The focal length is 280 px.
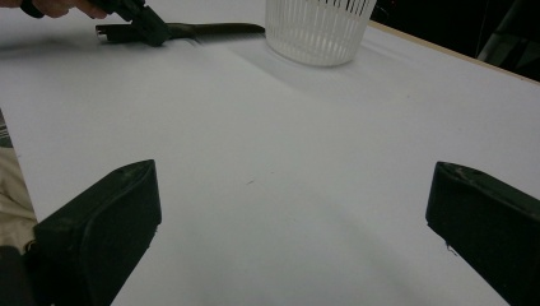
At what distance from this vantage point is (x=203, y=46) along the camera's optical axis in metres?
0.359

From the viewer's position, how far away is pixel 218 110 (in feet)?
0.853

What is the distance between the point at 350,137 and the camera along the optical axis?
245 mm

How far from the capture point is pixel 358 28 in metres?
0.314

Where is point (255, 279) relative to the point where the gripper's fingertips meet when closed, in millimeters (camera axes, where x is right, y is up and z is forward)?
(-17, -62, 37)

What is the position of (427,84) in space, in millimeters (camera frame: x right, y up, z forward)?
(189, 81, 329)

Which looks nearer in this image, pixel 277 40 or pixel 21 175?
pixel 21 175

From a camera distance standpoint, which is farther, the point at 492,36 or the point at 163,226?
the point at 492,36

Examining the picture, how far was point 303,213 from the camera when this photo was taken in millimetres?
183

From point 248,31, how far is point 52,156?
0.962 feet

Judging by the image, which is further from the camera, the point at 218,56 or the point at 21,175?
the point at 218,56

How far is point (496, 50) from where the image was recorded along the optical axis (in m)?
1.327

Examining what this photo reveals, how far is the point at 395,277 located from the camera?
15.6 centimetres

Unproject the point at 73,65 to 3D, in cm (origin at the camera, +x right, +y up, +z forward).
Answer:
(-21.4, 9.5, 30.0)

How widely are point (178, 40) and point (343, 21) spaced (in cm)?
21.3

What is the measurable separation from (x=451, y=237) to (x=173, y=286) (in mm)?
129

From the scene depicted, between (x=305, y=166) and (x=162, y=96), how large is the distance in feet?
0.517

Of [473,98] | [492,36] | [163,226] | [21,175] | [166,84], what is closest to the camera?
[163,226]

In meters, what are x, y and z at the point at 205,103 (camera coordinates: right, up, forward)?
(-0.061, 0.047, 0.266)

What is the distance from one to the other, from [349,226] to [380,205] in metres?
0.031

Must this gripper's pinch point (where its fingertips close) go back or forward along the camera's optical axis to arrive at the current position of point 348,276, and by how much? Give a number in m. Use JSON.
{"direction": "forward", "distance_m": 0.042}

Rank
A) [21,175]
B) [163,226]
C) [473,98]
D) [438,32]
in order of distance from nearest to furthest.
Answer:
[163,226], [21,175], [473,98], [438,32]

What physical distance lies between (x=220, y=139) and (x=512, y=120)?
0.983 feet

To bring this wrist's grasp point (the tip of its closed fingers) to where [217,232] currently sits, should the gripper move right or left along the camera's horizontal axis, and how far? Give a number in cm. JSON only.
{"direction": "left", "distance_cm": 4.1}

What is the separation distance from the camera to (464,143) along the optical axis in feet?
0.826

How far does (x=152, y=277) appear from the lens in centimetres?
14.6

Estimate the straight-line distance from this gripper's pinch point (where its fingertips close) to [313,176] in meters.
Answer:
0.099
